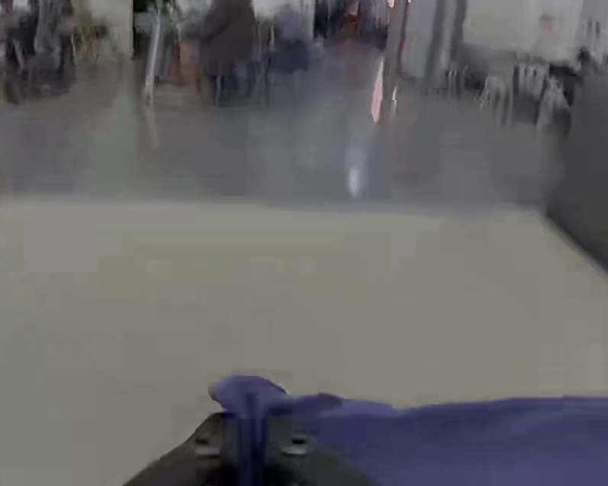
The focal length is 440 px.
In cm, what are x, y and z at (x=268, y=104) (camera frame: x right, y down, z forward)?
(-35.5, -145.6, 442.1)

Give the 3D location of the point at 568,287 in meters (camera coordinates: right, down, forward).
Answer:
(0.736, 0.127, 1.078)

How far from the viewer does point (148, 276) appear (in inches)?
35.02

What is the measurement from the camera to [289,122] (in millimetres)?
3939

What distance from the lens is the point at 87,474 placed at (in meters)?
0.493

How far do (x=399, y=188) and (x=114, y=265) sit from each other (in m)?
2.405

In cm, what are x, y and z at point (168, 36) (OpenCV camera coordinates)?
(-125.8, -198.1, 371.1)

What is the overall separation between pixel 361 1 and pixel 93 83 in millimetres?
4484

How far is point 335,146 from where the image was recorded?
140.03 inches

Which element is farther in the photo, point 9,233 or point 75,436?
point 9,233

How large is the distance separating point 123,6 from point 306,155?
4.544 meters

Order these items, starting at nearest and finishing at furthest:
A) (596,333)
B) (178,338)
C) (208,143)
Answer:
(178,338), (596,333), (208,143)

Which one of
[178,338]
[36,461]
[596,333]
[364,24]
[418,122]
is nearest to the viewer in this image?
[36,461]

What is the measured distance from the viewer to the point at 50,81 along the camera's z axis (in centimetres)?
380.8

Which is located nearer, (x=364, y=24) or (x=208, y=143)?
(x=208, y=143)

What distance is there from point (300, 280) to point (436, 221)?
21.86 inches

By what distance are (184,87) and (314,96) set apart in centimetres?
164.1

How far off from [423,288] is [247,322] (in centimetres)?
42.2

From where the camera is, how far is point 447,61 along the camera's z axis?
19.695 ft

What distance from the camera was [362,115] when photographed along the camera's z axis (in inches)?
178.76

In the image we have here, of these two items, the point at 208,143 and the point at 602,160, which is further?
the point at 208,143

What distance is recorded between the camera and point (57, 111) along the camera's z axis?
3432 millimetres

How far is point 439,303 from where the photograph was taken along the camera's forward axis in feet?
3.125
